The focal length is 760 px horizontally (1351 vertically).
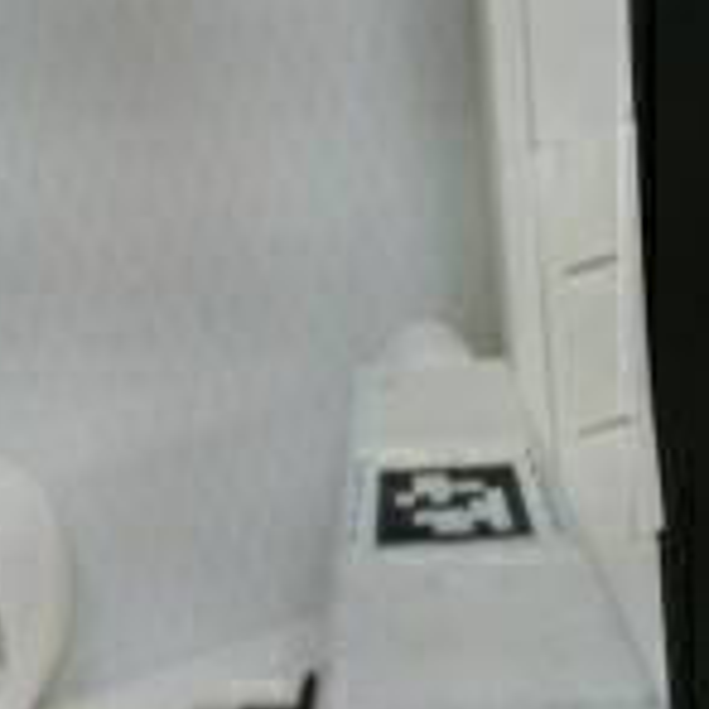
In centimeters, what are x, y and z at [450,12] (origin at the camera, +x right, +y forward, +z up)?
(2.2, 17.5, 4.5)

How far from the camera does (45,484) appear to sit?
190mm

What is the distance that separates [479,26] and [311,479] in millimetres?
73

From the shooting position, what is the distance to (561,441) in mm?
162

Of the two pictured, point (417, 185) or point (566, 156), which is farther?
point (417, 185)

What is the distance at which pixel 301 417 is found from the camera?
187mm

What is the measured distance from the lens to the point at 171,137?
0.18m

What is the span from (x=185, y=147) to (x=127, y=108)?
0.01 metres

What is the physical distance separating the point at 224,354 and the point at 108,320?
2.7 cm

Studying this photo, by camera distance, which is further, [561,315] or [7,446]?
[7,446]

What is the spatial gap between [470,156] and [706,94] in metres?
0.06

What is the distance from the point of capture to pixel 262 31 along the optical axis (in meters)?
0.18

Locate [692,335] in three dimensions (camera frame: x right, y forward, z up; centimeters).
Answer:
(8.4, 18.2, 0.3)

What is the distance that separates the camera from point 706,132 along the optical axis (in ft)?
0.58

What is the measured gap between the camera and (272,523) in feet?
0.62

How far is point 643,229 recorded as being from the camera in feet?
0.59

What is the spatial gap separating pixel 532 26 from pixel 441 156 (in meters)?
0.03

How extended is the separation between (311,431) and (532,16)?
0.08 m

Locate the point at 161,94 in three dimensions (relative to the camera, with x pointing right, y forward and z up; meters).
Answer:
(-0.044, 0.180, 0.033)

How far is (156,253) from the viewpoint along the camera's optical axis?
0.18m

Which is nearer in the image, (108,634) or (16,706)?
(16,706)
